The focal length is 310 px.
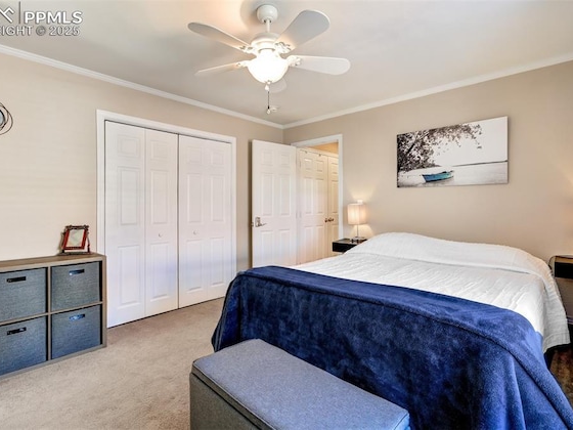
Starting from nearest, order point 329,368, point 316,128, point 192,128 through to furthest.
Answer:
point 329,368 → point 192,128 → point 316,128

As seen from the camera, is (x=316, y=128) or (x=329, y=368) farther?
(x=316, y=128)

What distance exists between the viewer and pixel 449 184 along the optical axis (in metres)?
3.27

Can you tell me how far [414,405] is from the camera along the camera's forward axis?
1.27m

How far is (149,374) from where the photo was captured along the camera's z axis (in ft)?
7.10

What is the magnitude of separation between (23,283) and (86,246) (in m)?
0.62

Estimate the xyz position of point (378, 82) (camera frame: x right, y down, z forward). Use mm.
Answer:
(936, -1358, 3167)

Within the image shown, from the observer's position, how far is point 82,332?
244cm

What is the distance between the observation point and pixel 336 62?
78.5 inches

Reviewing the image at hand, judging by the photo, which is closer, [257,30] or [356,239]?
[257,30]

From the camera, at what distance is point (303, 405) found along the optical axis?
113cm

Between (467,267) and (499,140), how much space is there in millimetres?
1348

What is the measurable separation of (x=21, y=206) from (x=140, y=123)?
1321 mm

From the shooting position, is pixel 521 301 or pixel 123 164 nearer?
pixel 521 301

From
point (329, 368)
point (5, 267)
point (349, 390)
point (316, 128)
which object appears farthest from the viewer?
point (316, 128)

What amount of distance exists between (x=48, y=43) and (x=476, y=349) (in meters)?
3.38

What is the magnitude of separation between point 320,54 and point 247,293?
1.99 m

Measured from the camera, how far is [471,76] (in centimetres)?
304

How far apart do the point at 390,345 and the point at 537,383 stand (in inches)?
19.7

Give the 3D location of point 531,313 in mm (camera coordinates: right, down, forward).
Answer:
(1203, 485, 1531)

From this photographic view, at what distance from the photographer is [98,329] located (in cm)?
253

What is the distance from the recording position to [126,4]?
1912 millimetres

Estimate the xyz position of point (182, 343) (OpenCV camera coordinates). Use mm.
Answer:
(-907, 1120, 2664)
